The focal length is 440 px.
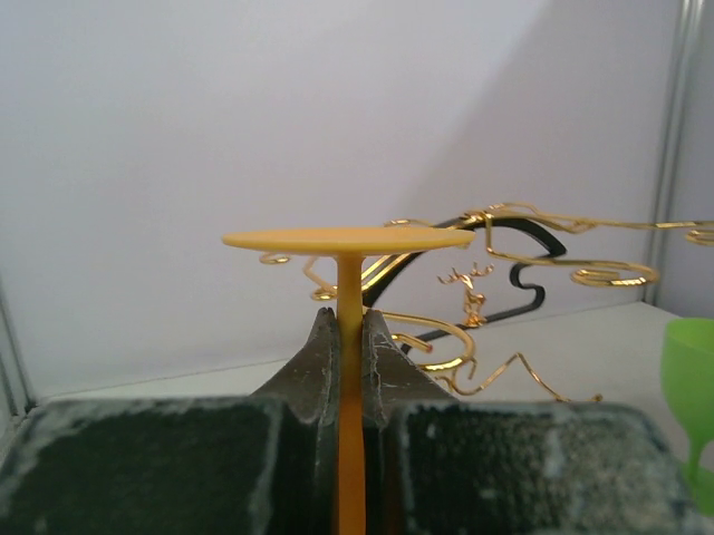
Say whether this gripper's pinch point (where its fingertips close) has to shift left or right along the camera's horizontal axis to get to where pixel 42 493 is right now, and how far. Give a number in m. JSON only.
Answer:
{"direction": "left", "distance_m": 0.020}

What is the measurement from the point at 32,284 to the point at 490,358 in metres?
0.709

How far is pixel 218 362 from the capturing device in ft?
2.412

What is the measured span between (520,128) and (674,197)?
380 millimetres

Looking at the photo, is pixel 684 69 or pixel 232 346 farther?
pixel 684 69

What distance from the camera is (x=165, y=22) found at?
584 millimetres

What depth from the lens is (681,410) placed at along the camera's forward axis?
401mm

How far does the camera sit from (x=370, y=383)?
0.085 m

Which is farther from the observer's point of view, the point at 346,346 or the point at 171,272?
the point at 171,272

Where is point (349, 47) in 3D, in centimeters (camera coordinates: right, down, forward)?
(-1.6, -33.5, 65.5)

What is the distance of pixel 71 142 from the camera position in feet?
1.951

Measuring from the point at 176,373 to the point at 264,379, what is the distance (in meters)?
0.160

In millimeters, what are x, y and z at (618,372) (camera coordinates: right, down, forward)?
(388, 157, 645)

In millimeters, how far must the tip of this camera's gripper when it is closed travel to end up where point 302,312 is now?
614

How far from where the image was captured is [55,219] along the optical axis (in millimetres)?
615

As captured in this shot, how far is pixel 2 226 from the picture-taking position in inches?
23.63

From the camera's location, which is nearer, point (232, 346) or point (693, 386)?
point (693, 386)

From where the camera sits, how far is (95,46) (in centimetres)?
57.1

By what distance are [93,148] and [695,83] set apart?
1.040m

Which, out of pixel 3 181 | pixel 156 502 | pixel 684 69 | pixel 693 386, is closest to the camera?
pixel 156 502

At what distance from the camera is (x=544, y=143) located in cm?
78.6

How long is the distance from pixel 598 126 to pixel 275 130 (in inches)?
23.52

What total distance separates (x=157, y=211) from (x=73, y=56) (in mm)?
224

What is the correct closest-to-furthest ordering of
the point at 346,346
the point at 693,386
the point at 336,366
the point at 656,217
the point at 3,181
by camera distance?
the point at 336,366
the point at 346,346
the point at 693,386
the point at 3,181
the point at 656,217

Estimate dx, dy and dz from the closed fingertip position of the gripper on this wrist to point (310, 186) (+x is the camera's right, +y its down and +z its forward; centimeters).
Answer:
(-7.7, -14.9, 54.8)

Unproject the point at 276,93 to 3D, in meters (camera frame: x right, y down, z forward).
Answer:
(-0.126, -0.262, 0.646)

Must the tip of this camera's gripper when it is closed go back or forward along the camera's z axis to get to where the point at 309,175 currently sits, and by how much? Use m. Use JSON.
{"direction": "forward", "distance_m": 0.543}
